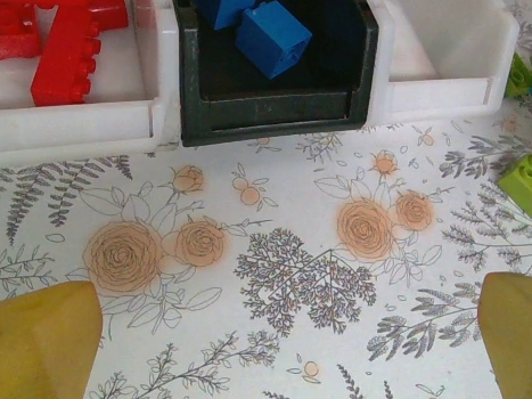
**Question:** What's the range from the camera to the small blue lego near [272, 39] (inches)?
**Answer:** 11.8 inches

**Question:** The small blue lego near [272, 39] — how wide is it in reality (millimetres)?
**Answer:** 50 millimetres

